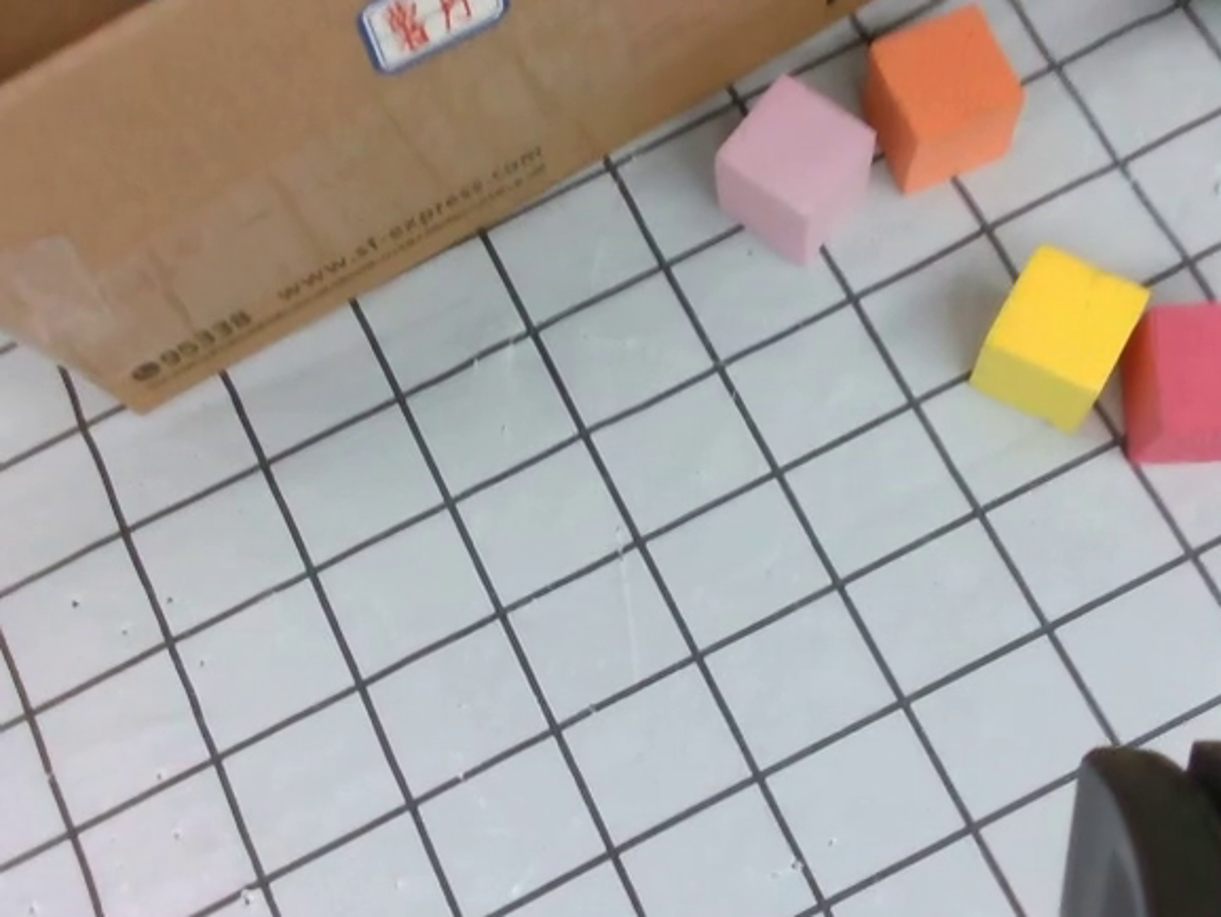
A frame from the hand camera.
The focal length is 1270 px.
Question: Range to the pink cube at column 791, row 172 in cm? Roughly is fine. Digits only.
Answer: 39

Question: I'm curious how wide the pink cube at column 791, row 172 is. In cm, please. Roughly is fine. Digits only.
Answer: 5

